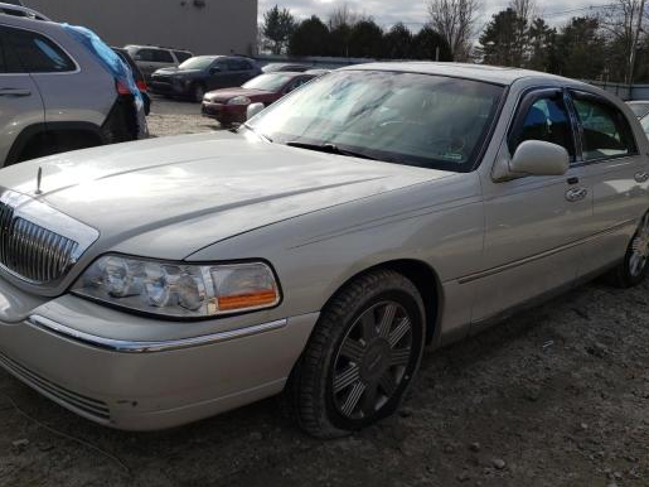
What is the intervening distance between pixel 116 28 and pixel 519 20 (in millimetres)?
31125

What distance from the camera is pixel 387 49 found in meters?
47.0

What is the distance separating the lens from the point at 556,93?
12.9 feet

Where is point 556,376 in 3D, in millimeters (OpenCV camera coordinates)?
(1280, 734, 3598)

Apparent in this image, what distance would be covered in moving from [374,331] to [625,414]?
1456mm

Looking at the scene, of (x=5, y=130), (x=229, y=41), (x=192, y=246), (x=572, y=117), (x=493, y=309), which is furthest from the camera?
(x=229, y=41)

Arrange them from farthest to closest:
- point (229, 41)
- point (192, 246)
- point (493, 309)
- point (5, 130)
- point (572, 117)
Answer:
point (229, 41)
point (5, 130)
point (572, 117)
point (493, 309)
point (192, 246)

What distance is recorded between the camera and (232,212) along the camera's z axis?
2415 millimetres

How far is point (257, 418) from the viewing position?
288 cm

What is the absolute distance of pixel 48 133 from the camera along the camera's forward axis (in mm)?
5121

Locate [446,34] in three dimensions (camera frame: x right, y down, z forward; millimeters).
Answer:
(8786, -14986, 47311)

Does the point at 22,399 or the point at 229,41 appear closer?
the point at 22,399

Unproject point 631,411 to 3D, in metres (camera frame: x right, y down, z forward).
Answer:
(1.54, 0.84, 3.26)

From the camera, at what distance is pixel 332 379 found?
8.52ft

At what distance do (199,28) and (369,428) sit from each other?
4013 centimetres

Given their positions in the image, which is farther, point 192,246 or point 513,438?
point 513,438

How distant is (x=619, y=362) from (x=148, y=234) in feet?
9.61

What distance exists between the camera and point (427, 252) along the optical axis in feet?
9.20

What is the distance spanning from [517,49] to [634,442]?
53.0 metres

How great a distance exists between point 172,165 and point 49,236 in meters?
0.82

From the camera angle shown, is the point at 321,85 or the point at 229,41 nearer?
the point at 321,85

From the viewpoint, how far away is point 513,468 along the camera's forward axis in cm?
269

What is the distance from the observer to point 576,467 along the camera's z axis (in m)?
2.75
